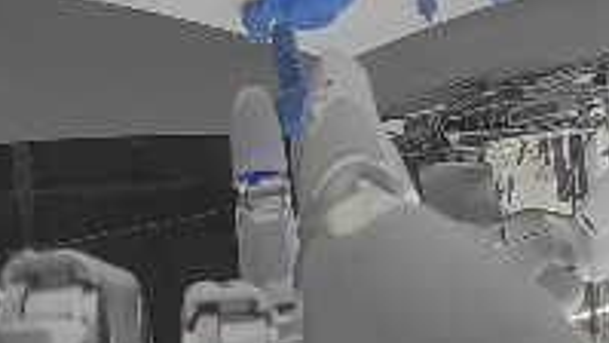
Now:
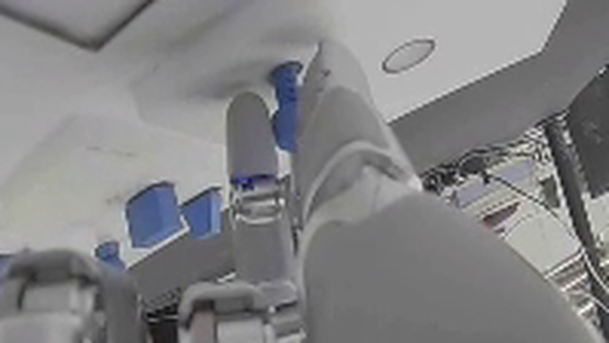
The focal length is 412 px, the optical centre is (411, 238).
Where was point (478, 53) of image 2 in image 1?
out of view
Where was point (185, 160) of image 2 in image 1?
out of view
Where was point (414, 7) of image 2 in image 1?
out of view
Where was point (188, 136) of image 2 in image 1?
out of view
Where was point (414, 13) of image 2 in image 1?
out of view
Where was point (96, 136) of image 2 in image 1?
out of view
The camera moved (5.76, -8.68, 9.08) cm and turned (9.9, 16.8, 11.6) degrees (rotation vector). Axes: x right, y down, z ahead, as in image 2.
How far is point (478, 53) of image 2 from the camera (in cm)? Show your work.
In image 1: out of view, so can't triangulate
Depth by eye ≈ 20.0 cm
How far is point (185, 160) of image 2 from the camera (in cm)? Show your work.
In image 1: out of view, so can't triangulate
Depth by eye ≈ 15.0 cm
